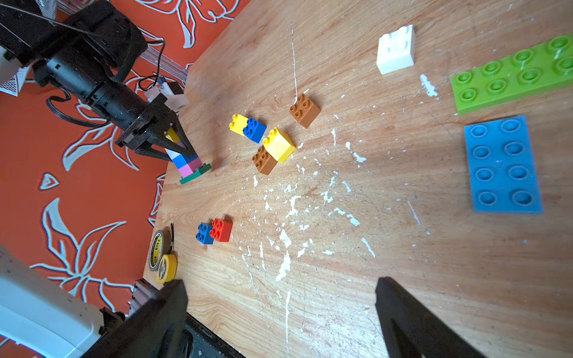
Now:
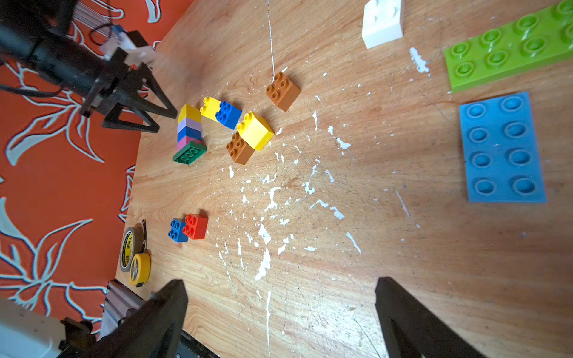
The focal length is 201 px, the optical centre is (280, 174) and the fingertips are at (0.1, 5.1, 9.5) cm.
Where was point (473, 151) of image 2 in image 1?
[477, 167]
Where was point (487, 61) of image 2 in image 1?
[488, 88]
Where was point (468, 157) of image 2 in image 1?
[472, 171]
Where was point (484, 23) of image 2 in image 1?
[486, 54]
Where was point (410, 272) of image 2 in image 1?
[421, 275]
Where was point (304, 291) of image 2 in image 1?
[322, 291]
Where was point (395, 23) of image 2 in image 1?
[406, 54]
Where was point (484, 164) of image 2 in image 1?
[486, 178]
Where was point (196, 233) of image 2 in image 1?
[222, 236]
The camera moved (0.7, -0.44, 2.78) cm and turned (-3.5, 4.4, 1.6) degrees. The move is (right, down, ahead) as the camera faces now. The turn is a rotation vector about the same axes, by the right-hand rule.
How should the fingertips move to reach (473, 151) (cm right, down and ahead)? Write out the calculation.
In image 1: (477, 167)
Lens distortion: small
With the camera's turn undone = (477, 167) rotated by (3.5, -4.4, -1.6) degrees = (449, 151)
Shift in x = 449 - 473 = -24 px
Pixels from centre = 449 - 280 = 169 px
Depth = (focal length · move right - pixels from centre · move ahead) / shift = (201 · 0.7 - 169 · 2.78) / (-24) = (140.7 - 469.82) / (-24) = -329.12 / (-24) = 13.7 cm
Right of the camera ≈ 13.2 cm
Down from the camera ≈ -1.4 cm
Offset = (right, down, depth) - fingertips = (13.2, -1.4, 13.7) - (0.1, 5.1, 9.5) = (13.1, -6.5, 4.2) cm
Would the fingertips close on that exact spot? no
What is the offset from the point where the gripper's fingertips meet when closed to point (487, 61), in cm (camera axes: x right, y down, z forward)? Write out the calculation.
In image 1: (488, 88)
Lens distortion: small
With the camera's turn undone = (488, 88) rotated by (3.5, -4.4, -1.6) degrees = (461, 75)
Shift in x = 461 - 487 = -26 px
Pixels from centre = 461 - 280 = 181 px
Depth = (focal length · move right - pixels from centre · move ahead) / shift = (201 · 0.7 - 181 · 2.78) / (-26) = (140.7 - 503.18) / (-26) = -362.48 / (-26) = 13.9 cm
Right of the camera ≈ 14.4 cm
Down from the camera ≈ -7.3 cm
Offset = (right, down, depth) - fingertips = (14.4, -7.3, 13.9) - (0.1, 5.1, 9.5) = (14.3, -12.4, 4.4) cm
Would the fingertips close on that exact spot? no
